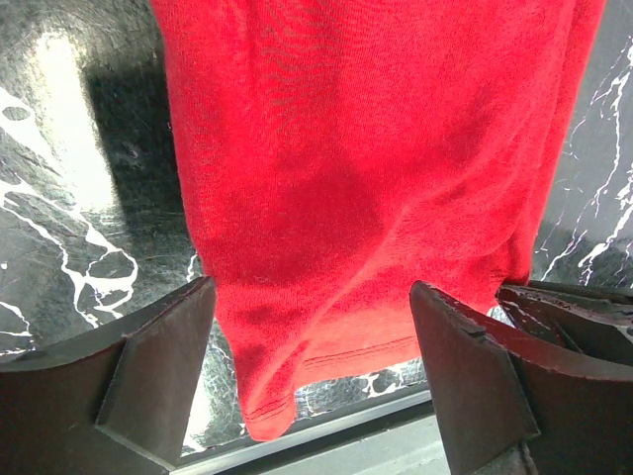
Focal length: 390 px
Can you confirm the jaws are lined up with the red cloth at [368, 145] to within 23 millimeters? Return a boolean.
False
From where this photo was taken, how far away is the red cloth at [368, 145]?
151 millimeters or so.
